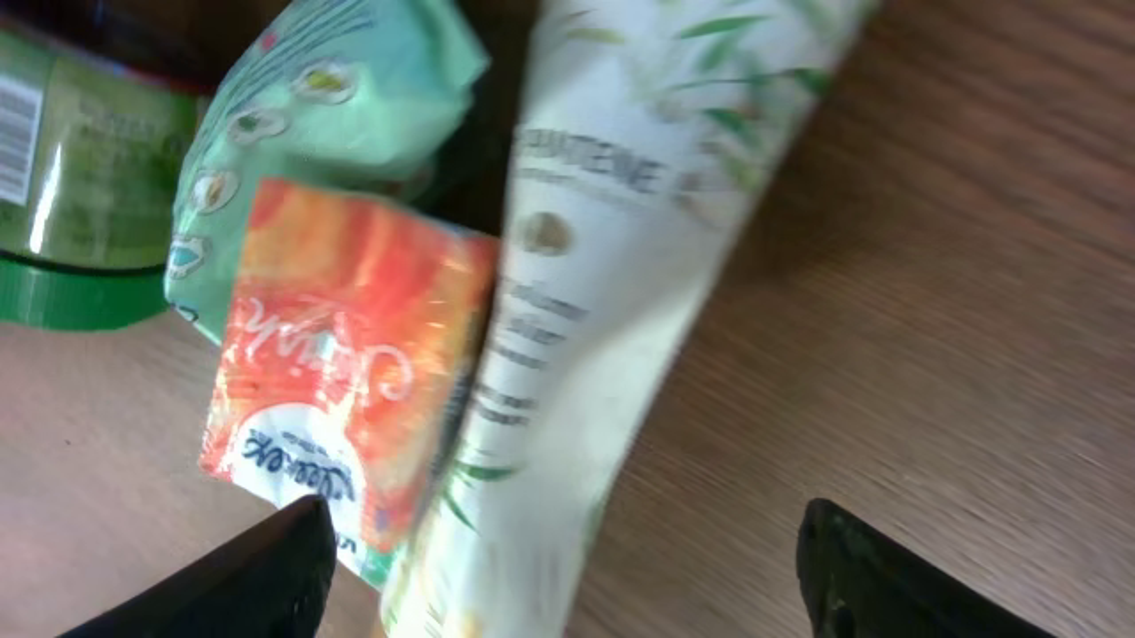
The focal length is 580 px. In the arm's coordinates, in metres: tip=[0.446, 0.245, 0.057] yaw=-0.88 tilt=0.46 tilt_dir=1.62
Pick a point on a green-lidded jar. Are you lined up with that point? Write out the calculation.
Green-lidded jar: pixel (96, 121)
Where the gripper would land: (609, 466)
Error right in the picture ≈ -0.135 m
Error up in the picture ≈ 0.075 m
Picture right, in the arm's axes = (cos(yaw), sin(yaw)) = (cos(-0.88), sin(-0.88)) = (0.637, -0.771)
Picture up, in the arm's axes = (-sin(yaw), cos(yaw)) = (0.771, 0.637)
Move = error right × picture right + error up × picture up = -0.135 × (0.637, -0.771) + 0.075 × (0.771, 0.637) = (-0.028, 0.152) m
Target = tip + move = (0.446, 0.245) + (-0.028, 0.152) = (0.418, 0.397) m
Length of the move = √((-0.028)² + 0.152²) = 0.155 m
Lined up (within 0.02 m)? 0.155 ≥ 0.02, so no
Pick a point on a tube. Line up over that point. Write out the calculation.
Tube: pixel (676, 87)
Where the gripper would land: (609, 466)
Error right in the picture ≈ 0.011 m
Error up in the picture ≈ 0.074 m
Picture right, in the arm's axes = (cos(yaw), sin(yaw)) = (cos(-0.88), sin(-0.88)) = (0.637, -0.771)
Picture up, in the arm's axes = (-sin(yaw), cos(yaw)) = (0.771, 0.637)
Move = error right × picture right + error up × picture up = 0.011 × (0.637, -0.771) + 0.074 × (0.771, 0.637) = (0.064, 0.039) m
Target = tip + move = (0.446, 0.245) + (0.064, 0.039) = (0.510, 0.284) m
Length of the move = √(0.064² + 0.039²) = 0.075 m
Already lined up (within 0.02 m)? 0.075 ≥ 0.02, so no
